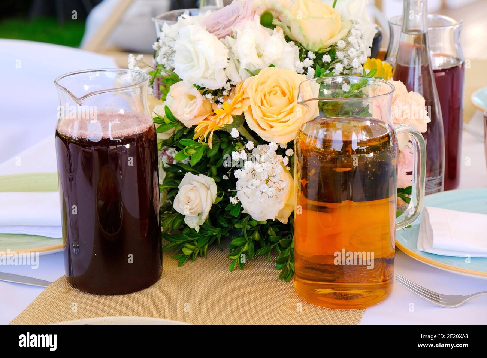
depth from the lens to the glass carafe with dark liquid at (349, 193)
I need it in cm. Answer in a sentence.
In camera coordinates, the glass carafe with dark liquid at (349, 193) has a depth of 82.5 cm.
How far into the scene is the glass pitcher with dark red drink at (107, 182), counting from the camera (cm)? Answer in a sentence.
The scene depth at the glass pitcher with dark red drink at (107, 182) is 84.7 cm.
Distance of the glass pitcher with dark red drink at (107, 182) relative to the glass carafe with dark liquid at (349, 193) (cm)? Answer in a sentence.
The straight-line distance between the glass carafe with dark liquid at (349, 193) and the glass pitcher with dark red drink at (107, 182) is 23.6 cm.
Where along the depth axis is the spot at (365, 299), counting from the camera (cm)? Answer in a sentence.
From the viewpoint of this photo, the spot at (365, 299) is 85.5 cm away.
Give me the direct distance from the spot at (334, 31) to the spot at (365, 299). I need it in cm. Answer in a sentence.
The vector from the spot at (334, 31) to the spot at (365, 299) has a length of 29.1 cm.
